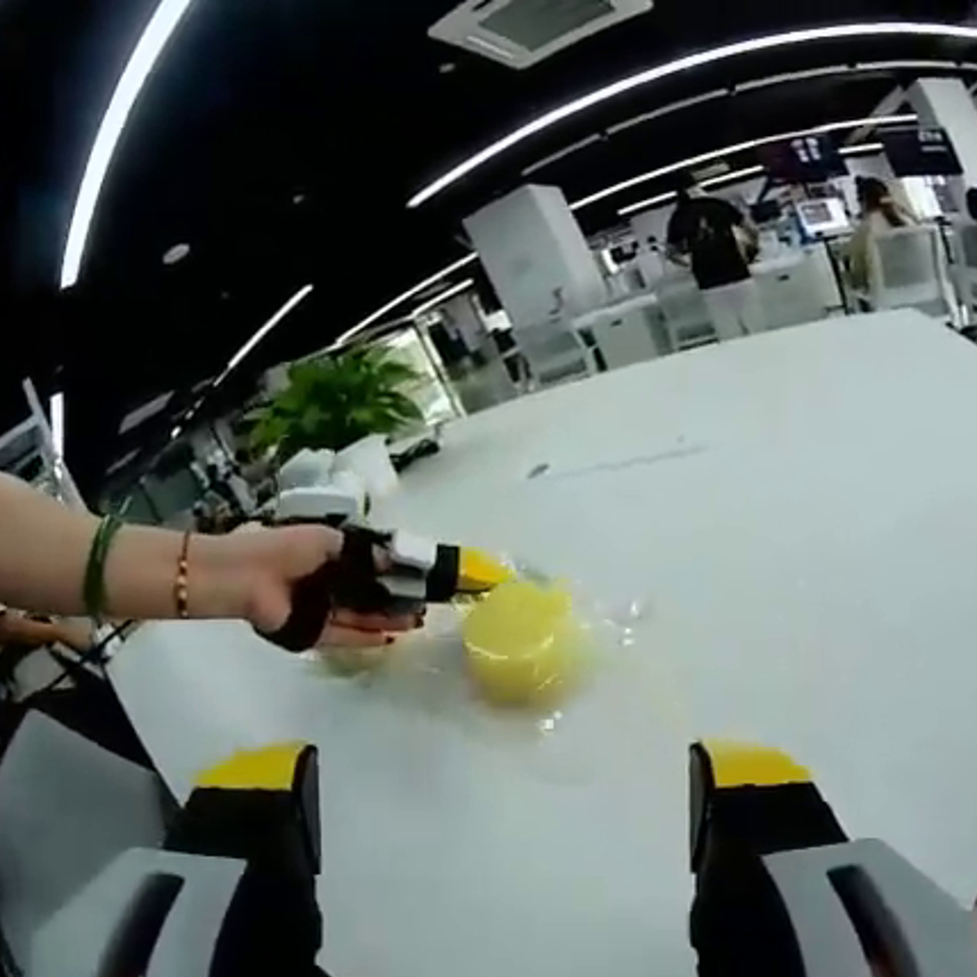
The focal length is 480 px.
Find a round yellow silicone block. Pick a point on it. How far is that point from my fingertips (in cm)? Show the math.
Where the fingertips would meet: at (542, 734), depth ~ 12.8 cm
Round yellow silicone block: at (518, 638), depth ~ 29.5 cm
Forward = object depth - fingertip depth = 29.5 - 12.8 = 16.7 cm
Right of the fingertips ~ -0.1 cm
Down from the fingertips ~ 0.7 cm
Distance = sqrt(forward**2 + right**2 + down**2) = sqrt(16.7**2 + (-0.1)**2 + 0.7**2) = 16.7 cm
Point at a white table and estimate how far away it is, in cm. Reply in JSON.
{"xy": [909, 524], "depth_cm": 24.7}
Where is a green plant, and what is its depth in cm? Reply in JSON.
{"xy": [329, 399], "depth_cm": 86.1}
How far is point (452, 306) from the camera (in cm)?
552.0
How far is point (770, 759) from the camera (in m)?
0.086
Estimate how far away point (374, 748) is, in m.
0.314
